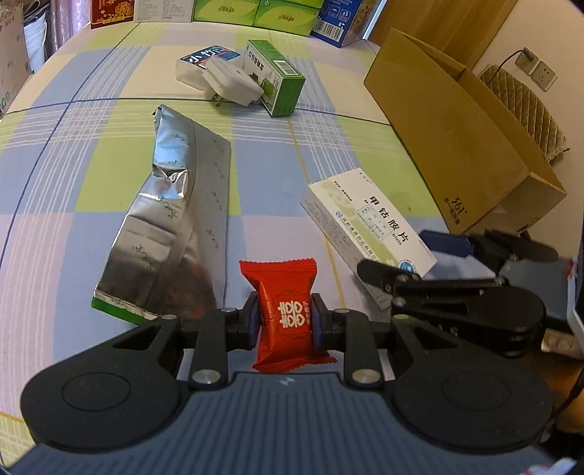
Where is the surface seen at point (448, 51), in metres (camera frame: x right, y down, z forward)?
(0.559, -0.642, 0.670)

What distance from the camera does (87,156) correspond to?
202 mm

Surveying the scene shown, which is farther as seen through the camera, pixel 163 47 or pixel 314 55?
pixel 314 55

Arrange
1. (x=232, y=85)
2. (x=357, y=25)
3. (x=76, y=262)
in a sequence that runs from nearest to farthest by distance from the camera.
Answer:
(x=76, y=262) → (x=232, y=85) → (x=357, y=25)

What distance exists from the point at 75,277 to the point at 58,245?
1.33 inches

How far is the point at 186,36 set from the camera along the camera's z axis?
36.5cm

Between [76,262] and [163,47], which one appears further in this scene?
[163,47]

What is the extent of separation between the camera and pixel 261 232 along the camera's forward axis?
0.218m

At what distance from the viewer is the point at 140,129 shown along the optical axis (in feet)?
0.773

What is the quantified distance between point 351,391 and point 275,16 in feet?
2.043

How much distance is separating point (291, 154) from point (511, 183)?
0.773 feet

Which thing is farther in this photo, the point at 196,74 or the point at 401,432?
the point at 196,74

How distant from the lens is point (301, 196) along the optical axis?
24.0 cm

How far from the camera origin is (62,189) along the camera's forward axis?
17.8 cm

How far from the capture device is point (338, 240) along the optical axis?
0.221 metres

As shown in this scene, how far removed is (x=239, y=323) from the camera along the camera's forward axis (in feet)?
0.338

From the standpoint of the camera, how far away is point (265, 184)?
245mm

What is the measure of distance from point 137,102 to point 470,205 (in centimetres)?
39.9

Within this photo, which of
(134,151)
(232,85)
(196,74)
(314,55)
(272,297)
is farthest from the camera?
(314,55)

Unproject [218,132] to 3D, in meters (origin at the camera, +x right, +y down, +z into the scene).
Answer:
(-0.074, -0.106, 0.263)

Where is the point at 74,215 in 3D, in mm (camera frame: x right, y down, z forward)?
(-176, -15, 172)

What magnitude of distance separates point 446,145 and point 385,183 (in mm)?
95
